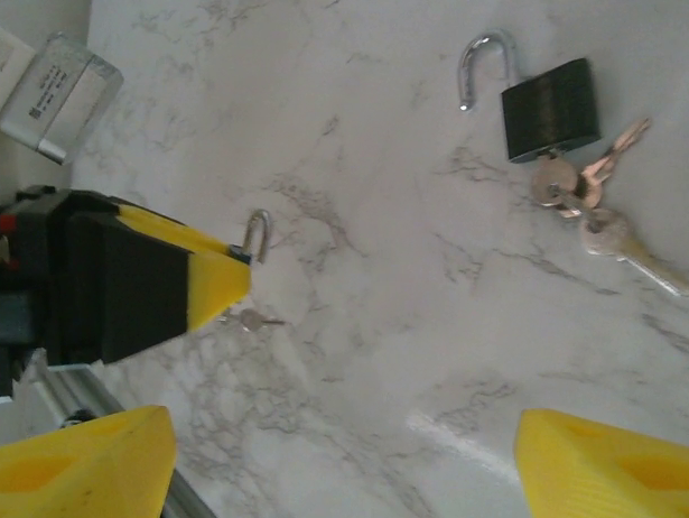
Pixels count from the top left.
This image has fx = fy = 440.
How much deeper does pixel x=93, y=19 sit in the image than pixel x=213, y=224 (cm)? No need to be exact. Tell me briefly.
It's 20 cm farther away.

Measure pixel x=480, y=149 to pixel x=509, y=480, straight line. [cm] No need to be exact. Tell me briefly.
Approximately 14 cm.

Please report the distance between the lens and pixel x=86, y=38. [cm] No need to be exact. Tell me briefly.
56 cm from the camera.

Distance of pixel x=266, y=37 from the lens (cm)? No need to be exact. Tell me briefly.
29 cm or so.

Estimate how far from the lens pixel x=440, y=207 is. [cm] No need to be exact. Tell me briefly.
It's about 20 cm away.

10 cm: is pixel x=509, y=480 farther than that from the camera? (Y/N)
Y

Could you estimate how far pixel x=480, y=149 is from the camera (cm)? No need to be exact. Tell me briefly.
I'd say 19 cm.

